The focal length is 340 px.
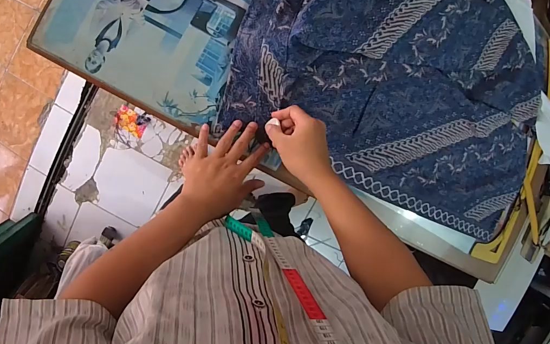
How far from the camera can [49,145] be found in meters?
1.193

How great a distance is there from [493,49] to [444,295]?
1.900ft

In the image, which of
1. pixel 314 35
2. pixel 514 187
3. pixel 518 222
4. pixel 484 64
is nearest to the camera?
pixel 314 35

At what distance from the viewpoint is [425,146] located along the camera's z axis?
0.634m

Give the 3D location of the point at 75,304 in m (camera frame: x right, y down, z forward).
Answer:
(-0.208, 0.150, 0.293)

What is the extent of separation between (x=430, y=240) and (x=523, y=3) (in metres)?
0.682

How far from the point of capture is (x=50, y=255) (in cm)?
126.9

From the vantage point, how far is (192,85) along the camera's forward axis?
1.680 feet

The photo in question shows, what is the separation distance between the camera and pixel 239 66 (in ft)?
1.688

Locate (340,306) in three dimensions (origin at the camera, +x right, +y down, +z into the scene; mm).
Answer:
(67, 134, 309)

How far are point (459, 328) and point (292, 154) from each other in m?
0.330

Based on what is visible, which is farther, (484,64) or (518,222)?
(518,222)

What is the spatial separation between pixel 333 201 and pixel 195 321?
0.263m

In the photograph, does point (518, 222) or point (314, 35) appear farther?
point (518, 222)

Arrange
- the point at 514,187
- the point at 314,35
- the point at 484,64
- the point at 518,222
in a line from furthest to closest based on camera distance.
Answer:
the point at 518,222 > the point at 514,187 > the point at 484,64 > the point at 314,35

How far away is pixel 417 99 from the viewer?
60.9cm

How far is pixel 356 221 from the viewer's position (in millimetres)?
434

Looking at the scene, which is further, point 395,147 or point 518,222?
point 518,222

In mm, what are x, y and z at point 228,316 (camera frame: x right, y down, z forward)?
(-35, 123, 262)

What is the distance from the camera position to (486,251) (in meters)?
0.758

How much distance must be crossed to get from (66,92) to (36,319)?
3.984 feet

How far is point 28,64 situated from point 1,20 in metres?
0.296

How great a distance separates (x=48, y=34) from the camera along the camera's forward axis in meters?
0.433
